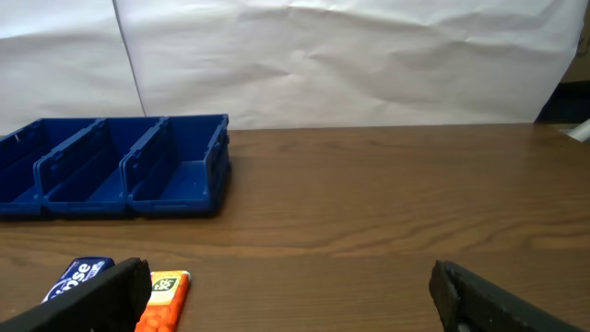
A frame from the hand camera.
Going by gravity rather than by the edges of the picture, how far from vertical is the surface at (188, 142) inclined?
about 3 deg
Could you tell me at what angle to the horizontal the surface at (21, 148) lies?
about 86 deg
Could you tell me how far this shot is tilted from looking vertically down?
about 60 deg
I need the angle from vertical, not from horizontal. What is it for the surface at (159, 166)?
about 3 deg
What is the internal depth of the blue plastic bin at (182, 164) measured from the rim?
about 7.9 cm
